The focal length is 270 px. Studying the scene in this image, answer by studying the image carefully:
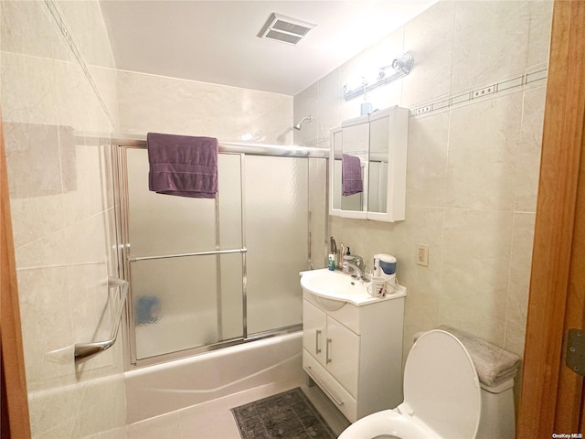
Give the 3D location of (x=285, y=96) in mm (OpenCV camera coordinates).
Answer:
(-73, -1307, 2850)

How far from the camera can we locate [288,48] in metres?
1.89

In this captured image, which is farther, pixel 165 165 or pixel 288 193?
pixel 288 193

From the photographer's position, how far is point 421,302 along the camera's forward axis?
60.7 inches

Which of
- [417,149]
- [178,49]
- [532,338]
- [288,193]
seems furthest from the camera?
[288,193]

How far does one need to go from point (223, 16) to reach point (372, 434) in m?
2.29

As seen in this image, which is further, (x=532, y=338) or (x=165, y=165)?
(x=165, y=165)

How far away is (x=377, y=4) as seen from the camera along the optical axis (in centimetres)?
144

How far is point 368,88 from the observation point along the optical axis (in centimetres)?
184

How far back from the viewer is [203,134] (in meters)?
2.55

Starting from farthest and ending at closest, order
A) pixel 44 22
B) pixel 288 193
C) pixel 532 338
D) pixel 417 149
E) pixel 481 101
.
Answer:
1. pixel 288 193
2. pixel 417 149
3. pixel 481 101
4. pixel 532 338
5. pixel 44 22

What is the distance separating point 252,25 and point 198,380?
244 cm

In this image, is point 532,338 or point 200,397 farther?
point 200,397

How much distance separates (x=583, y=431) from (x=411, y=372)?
71 centimetres

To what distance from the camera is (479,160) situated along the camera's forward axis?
4.08 feet

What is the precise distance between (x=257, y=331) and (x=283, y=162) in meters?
1.49

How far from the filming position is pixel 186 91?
2465 millimetres

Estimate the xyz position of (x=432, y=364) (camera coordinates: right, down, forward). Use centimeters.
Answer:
(63, 65, 120)

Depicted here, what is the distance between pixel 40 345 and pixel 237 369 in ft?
5.96

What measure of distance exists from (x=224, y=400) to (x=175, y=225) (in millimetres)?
1366

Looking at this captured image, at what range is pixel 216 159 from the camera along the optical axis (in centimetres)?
185

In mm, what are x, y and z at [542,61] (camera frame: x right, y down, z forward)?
(954, -602, 1023)

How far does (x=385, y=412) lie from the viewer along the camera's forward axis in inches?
50.5
